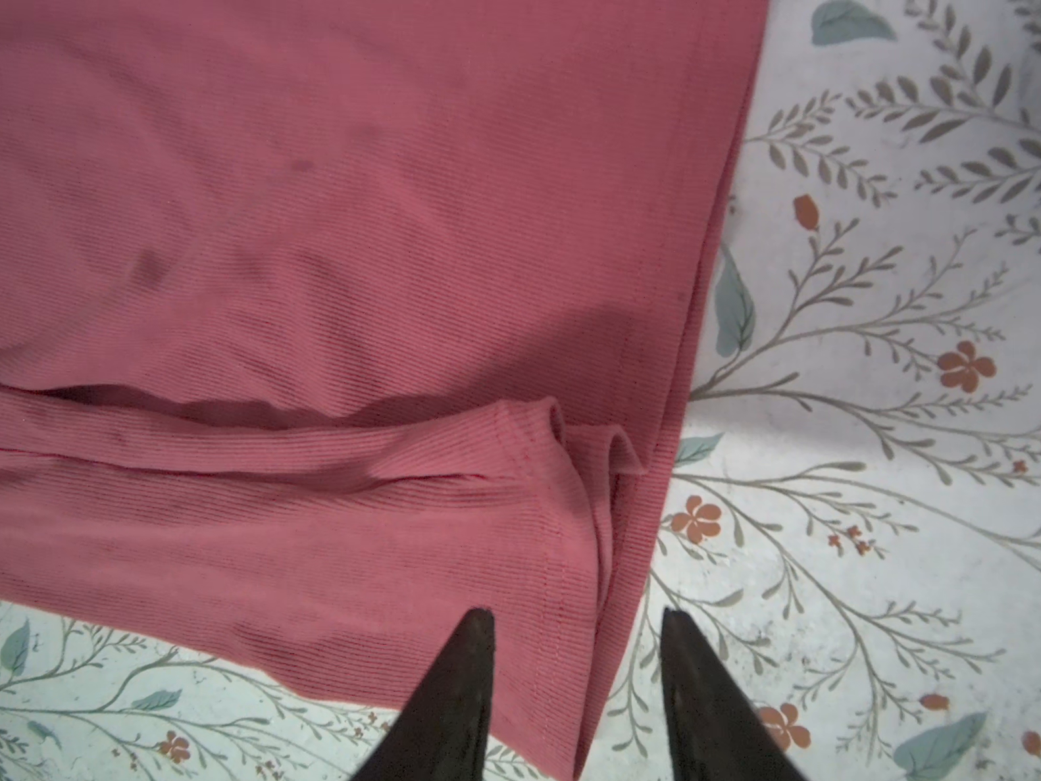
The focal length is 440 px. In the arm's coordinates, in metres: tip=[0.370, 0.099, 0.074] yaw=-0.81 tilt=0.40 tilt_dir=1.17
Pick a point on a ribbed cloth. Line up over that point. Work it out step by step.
Ribbed cloth: pixel (333, 239)
Where the gripper would land: (595, 543)
Offset right in the picture ≈ -0.093 m
Offset up in the picture ≈ 0.090 m
Picture right, in the arm's axes = (cos(yaw), sin(yaw)) = (cos(-0.81), sin(-0.81)) = (0.689, -0.724)
Picture up, in the arm's axes = (-sin(yaw), cos(yaw)) = (0.724, 0.689)
Move = offset right × picture right + offset up × picture up = -0.093 × (0.689, -0.724) + 0.090 × (0.724, 0.689) = (0.001, 0.129) m
Target = tip + move = (0.370, 0.099) + (0.001, 0.129) = (0.371, 0.228) m
Distance to move = √(0.001² + 0.129²) = 0.129 m
Lined up before moving (within 0.02 m)? 0.129 ≥ 0.02, so no
